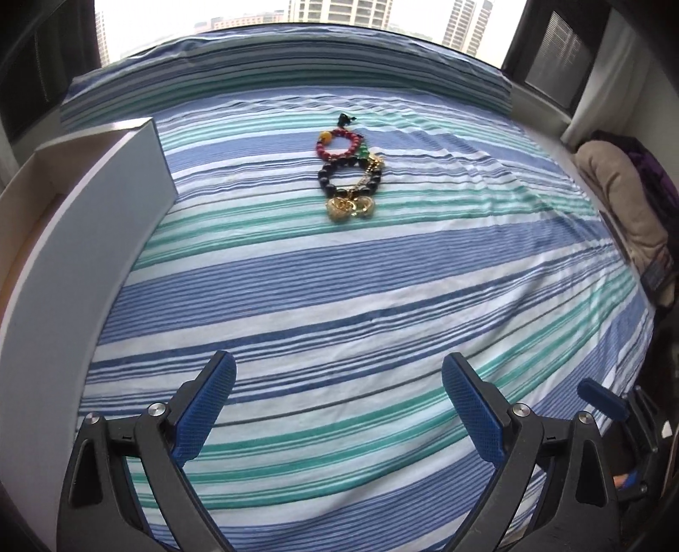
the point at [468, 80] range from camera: 18.5 in
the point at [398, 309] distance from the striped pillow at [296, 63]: 20.1 in
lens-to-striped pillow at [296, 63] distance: 15.2 in
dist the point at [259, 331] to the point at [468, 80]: 29.4 in
